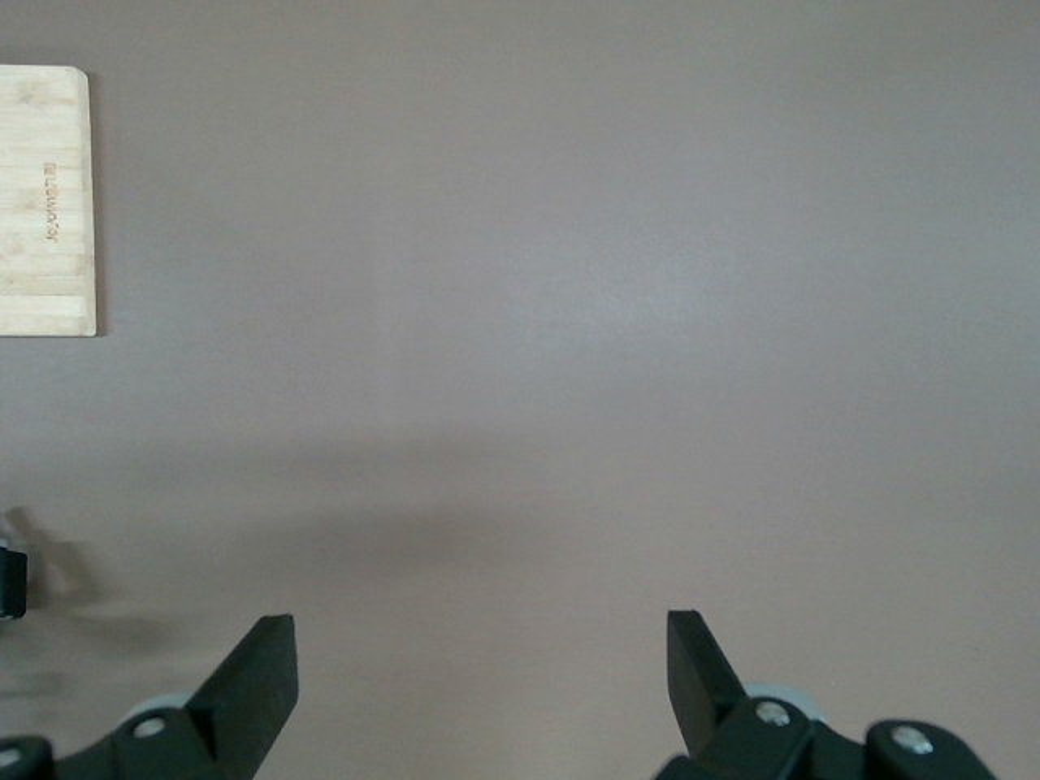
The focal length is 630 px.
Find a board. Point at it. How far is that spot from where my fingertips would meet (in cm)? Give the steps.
Where the fingertips would meet: at (482, 621), depth ≈ 16.4 cm
Board: at (49, 296), depth ≈ 56.8 cm
Forward = object depth − fingertip depth = 56.8 − 16.4 = 40.4 cm
Right of the fingertips ≈ -42.2 cm
Down from the fingertips ≈ -14.7 cm
Distance = √(forward² + right² + down²) = √(40.4² + (-42.2)² + (-14.7)²) = 60.2 cm
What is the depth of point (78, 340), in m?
0.585
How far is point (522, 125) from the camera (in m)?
0.579
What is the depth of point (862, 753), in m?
0.100
